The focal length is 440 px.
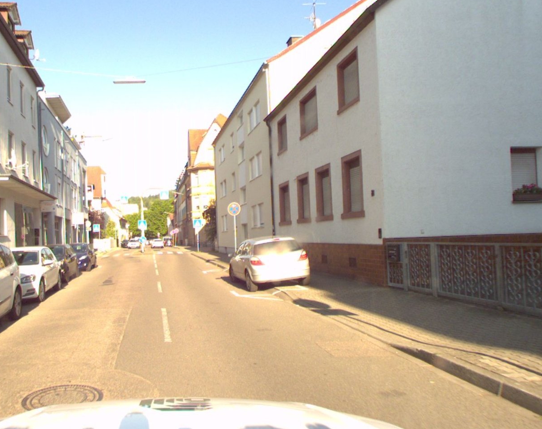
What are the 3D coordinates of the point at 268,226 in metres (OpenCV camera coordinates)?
(-0.32, 0.62, 23.01)

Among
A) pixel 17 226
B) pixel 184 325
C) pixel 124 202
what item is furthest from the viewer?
pixel 124 202

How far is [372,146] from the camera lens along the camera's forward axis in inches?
491

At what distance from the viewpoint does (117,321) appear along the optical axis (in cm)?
760

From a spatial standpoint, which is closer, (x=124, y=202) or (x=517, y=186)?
(x=517, y=186)

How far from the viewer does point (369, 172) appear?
12.7m

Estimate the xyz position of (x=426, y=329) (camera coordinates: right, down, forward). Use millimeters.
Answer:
(2301, 1767, 7441)

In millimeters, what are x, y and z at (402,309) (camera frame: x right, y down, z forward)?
(2423, 1836, 9248)

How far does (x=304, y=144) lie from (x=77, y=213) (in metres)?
29.8

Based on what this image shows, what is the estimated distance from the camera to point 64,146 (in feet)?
112

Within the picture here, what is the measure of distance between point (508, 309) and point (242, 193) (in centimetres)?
2225

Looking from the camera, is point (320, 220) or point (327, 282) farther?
point (320, 220)

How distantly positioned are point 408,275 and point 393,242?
105 centimetres

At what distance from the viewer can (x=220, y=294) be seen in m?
11.6

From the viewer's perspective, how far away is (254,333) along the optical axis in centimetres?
686

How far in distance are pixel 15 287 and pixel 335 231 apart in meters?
10.00

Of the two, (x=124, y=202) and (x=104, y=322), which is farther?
(x=124, y=202)

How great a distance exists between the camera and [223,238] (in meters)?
36.2

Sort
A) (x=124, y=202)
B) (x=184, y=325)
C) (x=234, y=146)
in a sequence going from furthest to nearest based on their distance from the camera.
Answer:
(x=124, y=202) → (x=234, y=146) → (x=184, y=325)

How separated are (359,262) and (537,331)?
6.24m

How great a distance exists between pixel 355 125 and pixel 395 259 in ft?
13.3

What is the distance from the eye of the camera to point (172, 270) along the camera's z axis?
799 inches

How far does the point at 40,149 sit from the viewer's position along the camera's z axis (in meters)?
25.1
